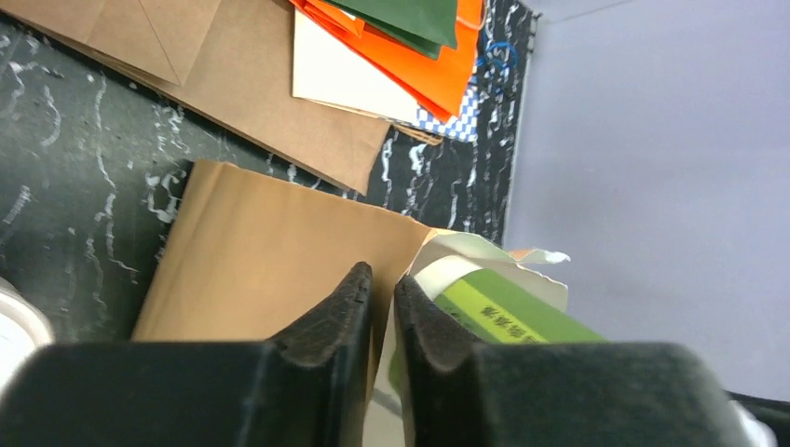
The lateral move that lines the hand up with the white sip lid seen at (25, 330) is 173 mm to the left.
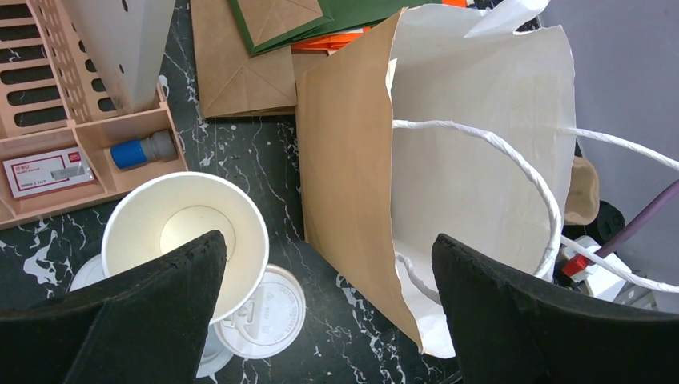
The lateral move that lines the hand up with the paper bag seen at (402, 186) is 87 mm to the right.
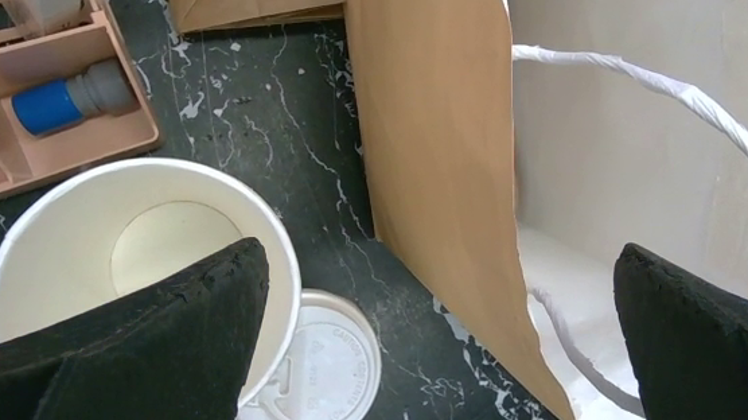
The lateral move that lines the hand up with the paper bag seen at (540, 166) is 68 mm to the right.
